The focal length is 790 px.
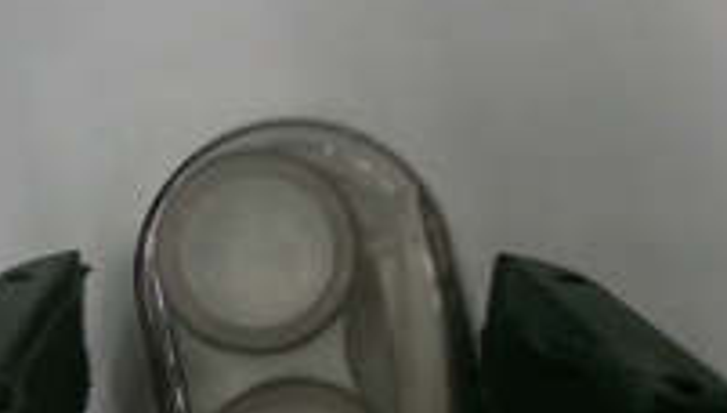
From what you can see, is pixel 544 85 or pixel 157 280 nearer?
pixel 157 280

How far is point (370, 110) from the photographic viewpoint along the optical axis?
0.417 ft

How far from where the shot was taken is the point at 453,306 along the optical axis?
0.352ft

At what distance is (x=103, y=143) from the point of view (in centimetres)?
12.1

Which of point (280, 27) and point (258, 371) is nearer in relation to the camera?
point (258, 371)

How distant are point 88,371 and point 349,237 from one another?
4.1 cm

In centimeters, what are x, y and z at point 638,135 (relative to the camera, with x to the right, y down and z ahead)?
(4.1, -1.0, 13.2)

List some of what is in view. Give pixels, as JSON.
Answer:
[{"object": "small clear oval case", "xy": [258, 251]}]

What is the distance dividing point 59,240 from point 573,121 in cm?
8.2

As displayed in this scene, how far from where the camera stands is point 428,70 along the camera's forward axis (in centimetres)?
13.0

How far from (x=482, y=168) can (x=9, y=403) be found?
0.085 meters

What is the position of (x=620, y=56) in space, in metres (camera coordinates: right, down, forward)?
(0.039, -0.023, 0.134)

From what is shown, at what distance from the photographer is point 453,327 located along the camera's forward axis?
0.350 ft

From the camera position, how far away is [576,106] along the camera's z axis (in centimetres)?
13.2

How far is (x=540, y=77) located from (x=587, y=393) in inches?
2.66

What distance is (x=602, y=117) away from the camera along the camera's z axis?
0.132m

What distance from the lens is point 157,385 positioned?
10.1cm

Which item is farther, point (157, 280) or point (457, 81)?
point (457, 81)
